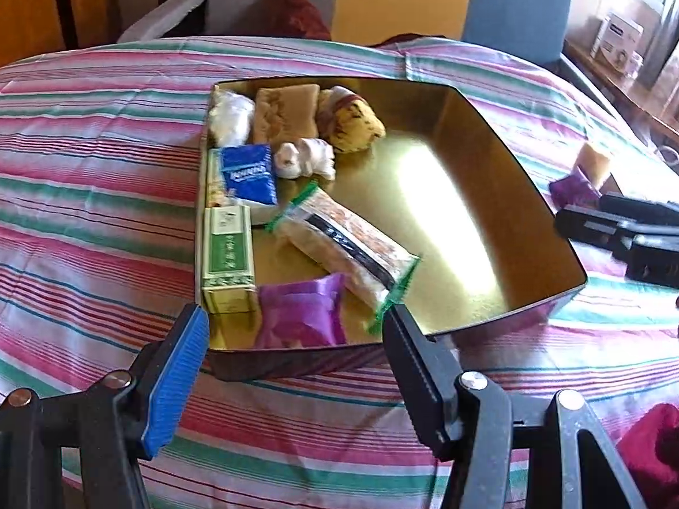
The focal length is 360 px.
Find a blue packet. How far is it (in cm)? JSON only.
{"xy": [251, 173], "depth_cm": 28.1}
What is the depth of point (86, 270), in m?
0.247
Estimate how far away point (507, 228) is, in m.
0.295
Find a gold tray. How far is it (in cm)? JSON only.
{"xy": [505, 182], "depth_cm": 30.0}
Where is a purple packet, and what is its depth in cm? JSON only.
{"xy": [303, 317], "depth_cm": 19.4}
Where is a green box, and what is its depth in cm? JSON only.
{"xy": [228, 263], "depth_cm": 22.1}
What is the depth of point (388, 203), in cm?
31.3
